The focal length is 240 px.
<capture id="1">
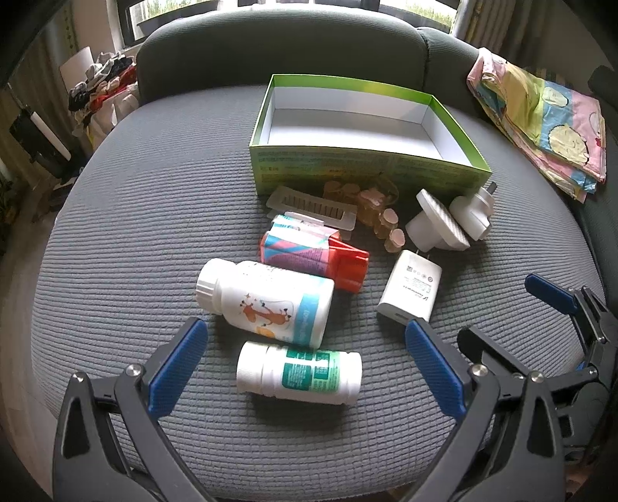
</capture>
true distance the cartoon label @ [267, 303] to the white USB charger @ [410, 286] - 11.6 centimeters
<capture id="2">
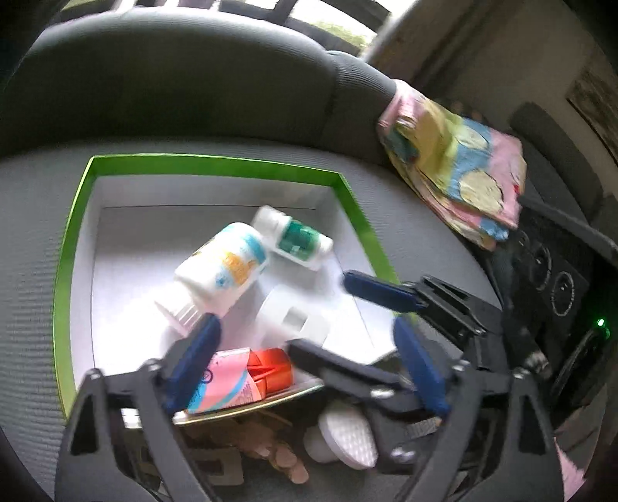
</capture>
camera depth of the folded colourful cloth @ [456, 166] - 60.6 centimeters
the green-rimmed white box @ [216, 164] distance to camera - 19.8 centimeters
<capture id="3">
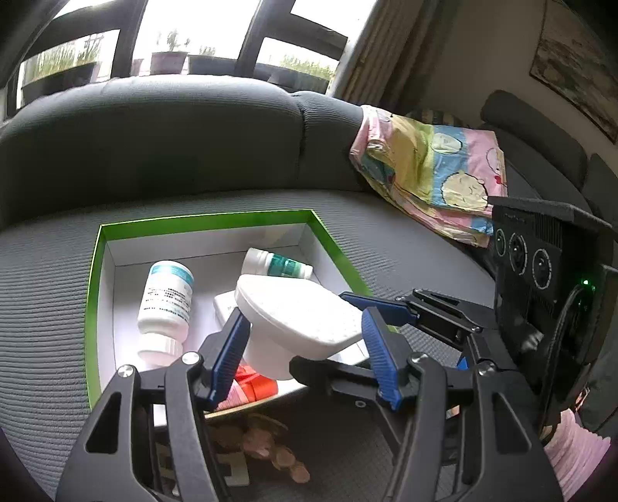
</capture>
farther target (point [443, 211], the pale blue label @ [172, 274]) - point [443, 211]
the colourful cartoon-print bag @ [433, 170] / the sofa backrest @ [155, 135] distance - 77.0 centimeters
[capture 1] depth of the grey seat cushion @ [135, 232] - 21.8 centimeters
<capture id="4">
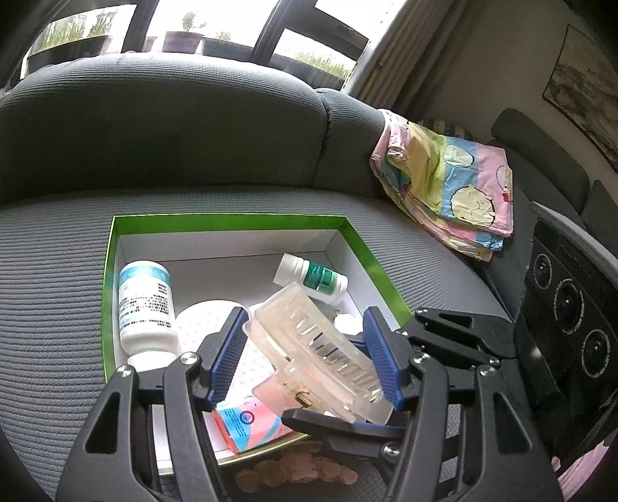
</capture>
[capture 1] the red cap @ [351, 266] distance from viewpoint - 17.2 centimeters
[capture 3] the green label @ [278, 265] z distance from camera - 27.0 centimeters
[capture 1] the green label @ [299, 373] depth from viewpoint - 13.2 centimeters
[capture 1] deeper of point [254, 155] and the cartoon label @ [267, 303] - point [254, 155]
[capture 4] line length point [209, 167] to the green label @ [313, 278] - 27.9 centimeters
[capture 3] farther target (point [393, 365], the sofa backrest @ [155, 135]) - the sofa backrest @ [155, 135]
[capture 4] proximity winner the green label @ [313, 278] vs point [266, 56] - the green label @ [313, 278]
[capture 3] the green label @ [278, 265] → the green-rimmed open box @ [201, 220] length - 10.3 centimeters
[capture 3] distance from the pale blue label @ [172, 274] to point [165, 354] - 7.8 centimeters
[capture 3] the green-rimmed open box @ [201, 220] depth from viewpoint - 24.7 centimeters
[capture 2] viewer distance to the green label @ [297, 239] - 23.0 centimeters
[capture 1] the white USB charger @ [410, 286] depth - 18.1 centimeters
